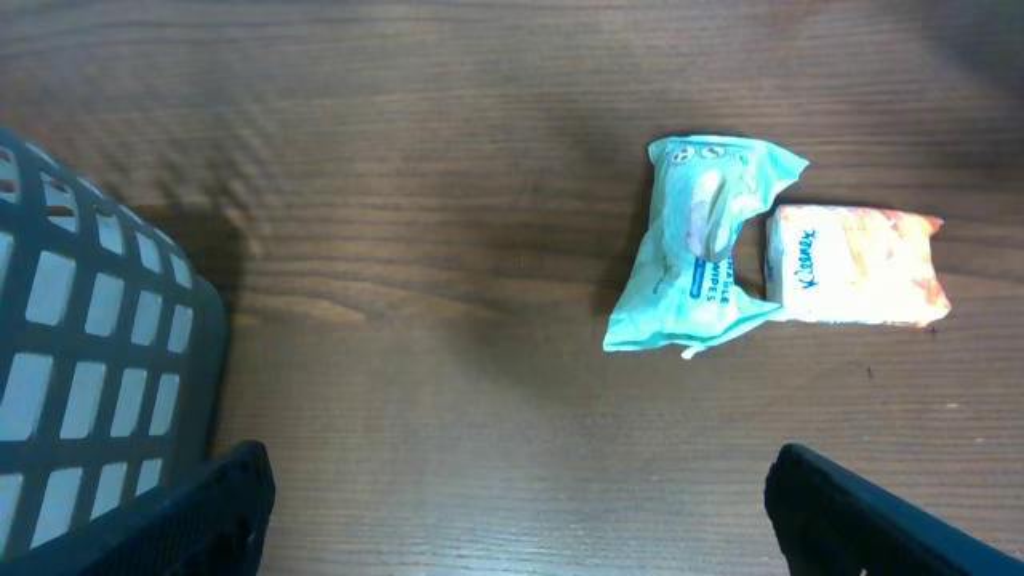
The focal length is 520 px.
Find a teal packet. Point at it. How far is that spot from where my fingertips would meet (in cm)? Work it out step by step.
Where the fingertips would meet: at (510, 473), depth ≈ 9.5 cm
Teal packet: at (724, 175), depth ≈ 24.2 cm
Ahead = object depth - fingertip depth = 24.2 - 9.5 = 14.7 cm
Right of the fingertips ≈ 9.8 cm
Down from the fingertips ≈ -8.7 cm
Straight-line distance = sqrt(ahead^2 + right^2 + down^2) = sqrt(14.7^2 + 9.8^2 + (-8.7)^2) = 19.7 cm
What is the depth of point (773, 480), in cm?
9.6
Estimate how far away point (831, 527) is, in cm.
7.9
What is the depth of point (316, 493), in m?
0.261
